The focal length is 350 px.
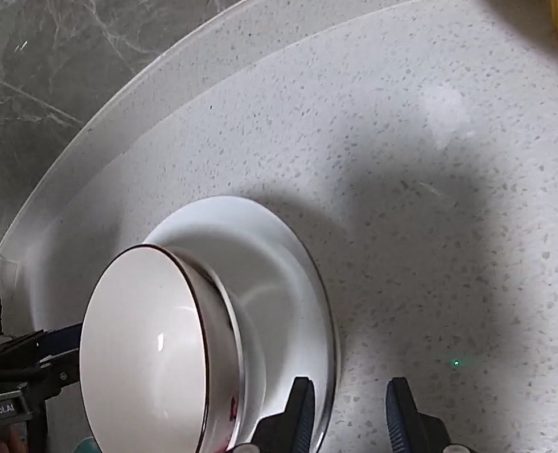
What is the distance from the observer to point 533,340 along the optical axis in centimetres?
12.8

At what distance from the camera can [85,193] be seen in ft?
1.450

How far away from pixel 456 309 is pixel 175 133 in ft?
1.010

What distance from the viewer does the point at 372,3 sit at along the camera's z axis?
0.839 ft

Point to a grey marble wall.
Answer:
(61, 19)

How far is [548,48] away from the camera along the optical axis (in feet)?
0.562

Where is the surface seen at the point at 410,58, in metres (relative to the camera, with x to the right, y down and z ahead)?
(0.088, -0.129, 0.225)

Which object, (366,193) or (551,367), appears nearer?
(551,367)

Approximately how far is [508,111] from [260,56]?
0.227 meters

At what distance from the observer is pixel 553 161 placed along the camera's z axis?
15.0cm

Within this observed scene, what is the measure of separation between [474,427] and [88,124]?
1.492 ft

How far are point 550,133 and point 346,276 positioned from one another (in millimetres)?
153

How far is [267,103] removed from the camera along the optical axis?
0.927ft

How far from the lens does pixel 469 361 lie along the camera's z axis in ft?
0.465

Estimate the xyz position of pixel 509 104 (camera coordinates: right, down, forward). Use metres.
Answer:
(0.136, -0.085, 0.174)

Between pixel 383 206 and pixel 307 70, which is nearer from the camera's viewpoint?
pixel 383 206

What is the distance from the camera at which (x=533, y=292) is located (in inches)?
5.35

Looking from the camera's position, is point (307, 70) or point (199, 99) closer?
point (307, 70)
